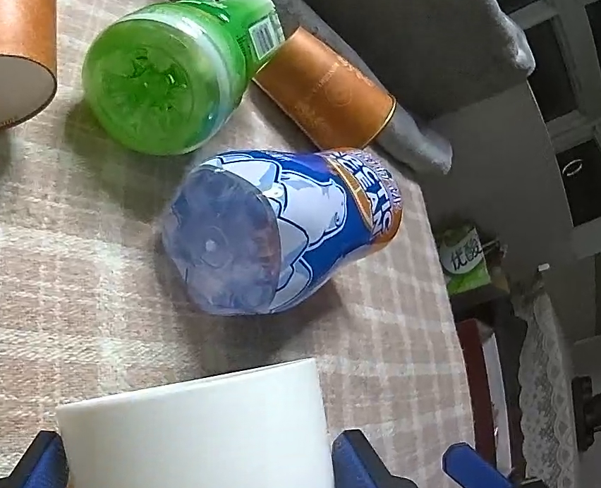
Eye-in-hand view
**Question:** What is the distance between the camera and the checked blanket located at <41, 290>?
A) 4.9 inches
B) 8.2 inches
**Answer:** A) 4.9 inches

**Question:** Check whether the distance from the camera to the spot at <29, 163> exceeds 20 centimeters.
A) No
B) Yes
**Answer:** A) No

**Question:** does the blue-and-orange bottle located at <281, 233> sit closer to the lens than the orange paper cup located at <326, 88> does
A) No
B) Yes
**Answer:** B) Yes

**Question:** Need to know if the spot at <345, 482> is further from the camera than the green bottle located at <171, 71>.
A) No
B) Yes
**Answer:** A) No

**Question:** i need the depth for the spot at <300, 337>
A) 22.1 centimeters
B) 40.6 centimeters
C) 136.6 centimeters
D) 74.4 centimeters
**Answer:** A) 22.1 centimeters

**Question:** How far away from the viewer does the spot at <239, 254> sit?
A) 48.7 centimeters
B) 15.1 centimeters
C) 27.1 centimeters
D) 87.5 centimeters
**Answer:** B) 15.1 centimeters

